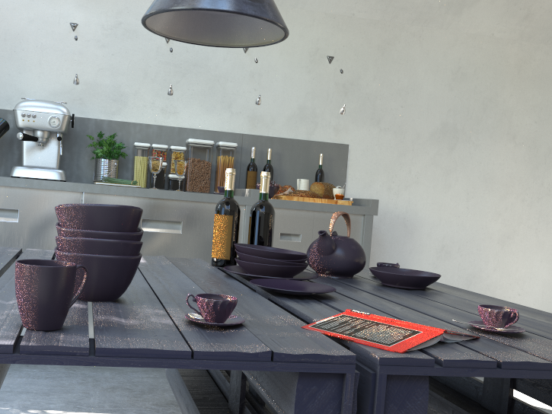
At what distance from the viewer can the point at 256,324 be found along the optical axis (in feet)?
4.26

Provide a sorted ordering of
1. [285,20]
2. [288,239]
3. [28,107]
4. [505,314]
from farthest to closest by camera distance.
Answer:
[285,20] → [288,239] → [28,107] → [505,314]

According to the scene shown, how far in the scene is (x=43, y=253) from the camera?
2.24 metres

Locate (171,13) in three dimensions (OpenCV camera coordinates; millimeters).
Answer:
(-315, -592, 2043)

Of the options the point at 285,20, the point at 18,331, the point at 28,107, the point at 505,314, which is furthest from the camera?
the point at 285,20

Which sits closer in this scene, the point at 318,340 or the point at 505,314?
the point at 318,340

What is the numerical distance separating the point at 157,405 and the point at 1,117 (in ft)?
6.97

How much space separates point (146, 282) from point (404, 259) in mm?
3409

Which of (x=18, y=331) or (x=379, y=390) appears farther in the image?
(x=379, y=390)

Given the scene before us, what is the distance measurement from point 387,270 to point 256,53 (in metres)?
2.62

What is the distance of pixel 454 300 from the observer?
1.99 m

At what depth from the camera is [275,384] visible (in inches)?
47.4

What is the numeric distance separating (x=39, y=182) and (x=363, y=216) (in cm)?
197

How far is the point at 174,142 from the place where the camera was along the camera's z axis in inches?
174

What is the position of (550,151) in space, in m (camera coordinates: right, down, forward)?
(2.05, -0.41, 5.22)

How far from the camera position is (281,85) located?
4617 millimetres

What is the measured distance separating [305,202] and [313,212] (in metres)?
0.09

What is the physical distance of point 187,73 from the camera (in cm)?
443

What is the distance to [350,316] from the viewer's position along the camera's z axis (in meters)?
1.38

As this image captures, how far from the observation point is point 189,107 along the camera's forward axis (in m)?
4.45

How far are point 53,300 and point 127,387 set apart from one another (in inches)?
98.9

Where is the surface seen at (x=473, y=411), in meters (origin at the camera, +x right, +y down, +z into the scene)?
(0.59, 0.62, 2.05)
